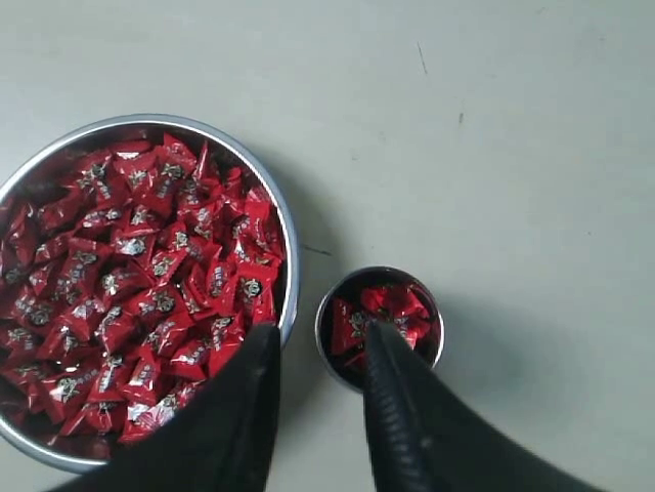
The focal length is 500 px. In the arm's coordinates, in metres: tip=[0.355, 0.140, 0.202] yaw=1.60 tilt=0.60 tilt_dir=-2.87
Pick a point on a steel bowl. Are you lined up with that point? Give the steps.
Steel bowl: at (76, 455)
Where the gripper would land, going straight down: (373, 347)
Gap right in the image ≈ -0.175 m
Gap up in the image ≈ -0.064 m
Image right, in the arm's axes = (cos(yaw), sin(yaw)) = (cos(1.60), sin(1.60)) = (-0.029, 1.000)
Image up, in the arm's axes = (-sin(yaw), cos(yaw)) = (-1.000, -0.029)
Move = gap right × image right + gap up × image up = -0.175 × (-0.029, 1.000) + (-0.064) × (-1.000, -0.029) = (0.069, -0.173) m
Goal = tip + move = (0.355, 0.140) + (0.069, -0.173) = (0.424, -0.033) m
Distance to move = √(0.069² + (-0.173)²) = 0.186 m
Lined up (within 0.02 m)? 0.186 ≥ 0.02, so no
